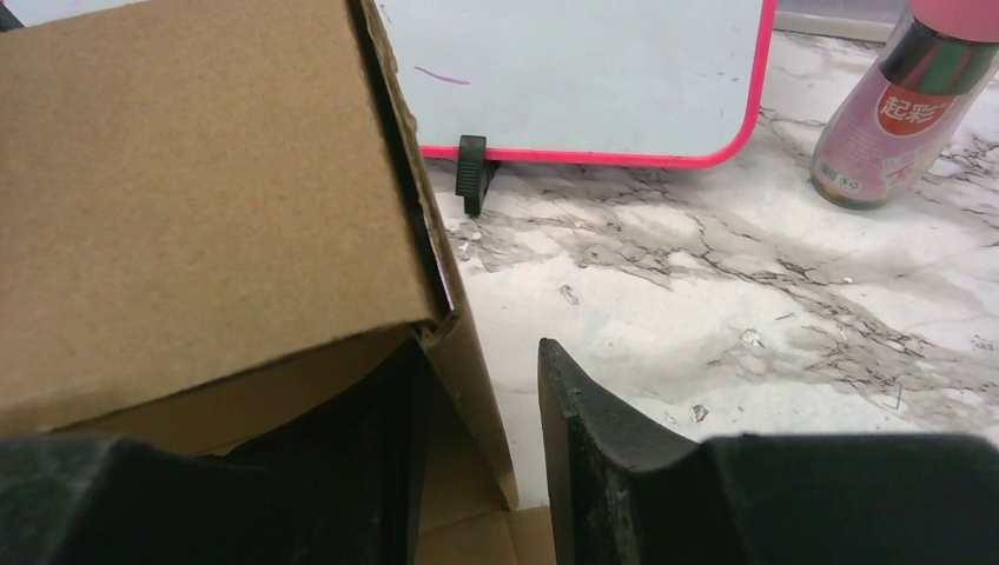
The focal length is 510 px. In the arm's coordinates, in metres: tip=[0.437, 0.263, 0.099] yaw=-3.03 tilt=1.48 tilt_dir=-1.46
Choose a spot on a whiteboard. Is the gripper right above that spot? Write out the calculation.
Whiteboard: at (588, 81)
Where the gripper would land: (506, 439)
Gap right in the image ≈ 0.046 m
Gap up in the image ≈ 0.152 m
Image right, in the arm's axes = (cos(yaw), sin(yaw)) = (cos(-3.03), sin(-3.03)) = (-0.994, -0.111)
Image up, in the arm's axes = (-sin(yaw), cos(yaw)) = (0.111, -0.994)
Move = gap right * image right + gap up * image up = 0.046 * (-0.994, -0.111) + 0.152 * (0.111, -0.994) = (-0.029, -0.156) m
New position = tip + move = (0.437, 0.263) + (-0.029, -0.156) = (0.408, 0.107) m
Length of the move = sqrt((-0.029)^2 + (-0.156)^2) = 0.159 m
Lined up (within 0.02 m)? 0.159 >= 0.02, so no
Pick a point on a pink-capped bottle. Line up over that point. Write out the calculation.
Pink-capped bottle: at (897, 118)
Where the gripper would land: (506, 439)
Gap right in the image ≈ 0.176 m
Gap up in the image ≈ 0.113 m
Image right, in the arm's axes = (cos(yaw), sin(yaw)) = (cos(-3.03), sin(-3.03)) = (-0.994, -0.111)
Image up, in the arm's axes = (-sin(yaw), cos(yaw)) = (0.111, -0.994)
Move = gap right * image right + gap up * image up = 0.176 * (-0.994, -0.111) + 0.113 * (0.111, -0.994) = (-0.162, -0.132) m
New position = tip + move = (0.437, 0.263) + (-0.162, -0.132) = (0.275, 0.131) m
Length of the move = sqrt((-0.162)^2 + (-0.132)^2) = 0.209 m
Lined up already (within 0.02 m)? 0.209 >= 0.02, so no
